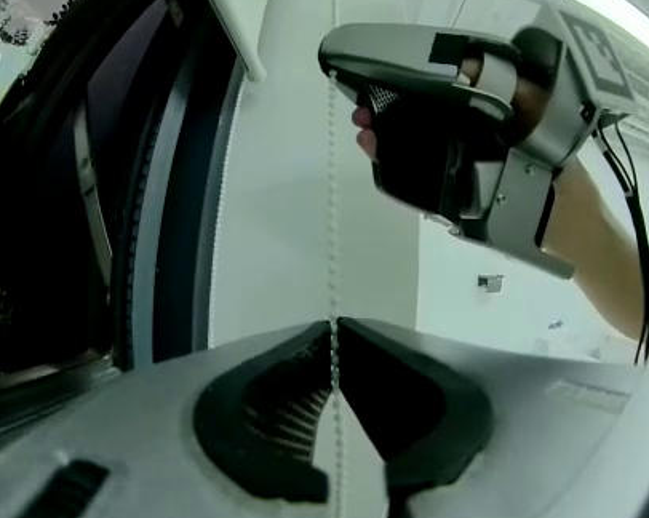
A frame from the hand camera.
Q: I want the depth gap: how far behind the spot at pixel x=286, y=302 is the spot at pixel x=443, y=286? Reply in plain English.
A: Approximately 1.475 m.
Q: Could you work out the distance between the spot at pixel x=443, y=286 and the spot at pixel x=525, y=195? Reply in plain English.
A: About 1.844 m apart.
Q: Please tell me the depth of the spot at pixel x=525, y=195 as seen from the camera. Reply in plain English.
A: It's about 0.089 m away.
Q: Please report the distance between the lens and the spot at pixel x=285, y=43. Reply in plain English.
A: Estimated at 0.244 m.
